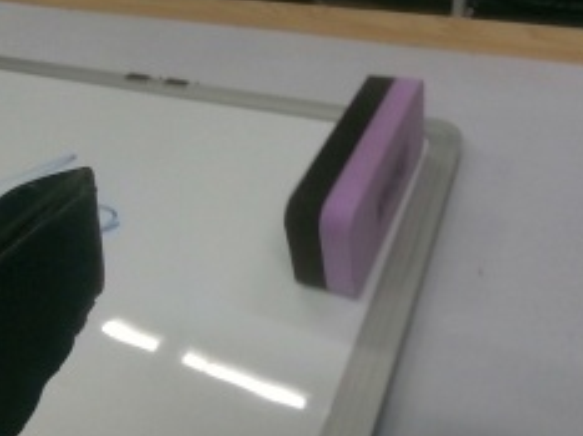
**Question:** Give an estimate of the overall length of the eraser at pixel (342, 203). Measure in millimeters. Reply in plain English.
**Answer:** The length of the eraser at pixel (342, 203) is about 108 millimetres.

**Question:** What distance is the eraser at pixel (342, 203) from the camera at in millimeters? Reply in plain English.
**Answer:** The eraser at pixel (342, 203) lies at roughly 209 millimetres from the camera.

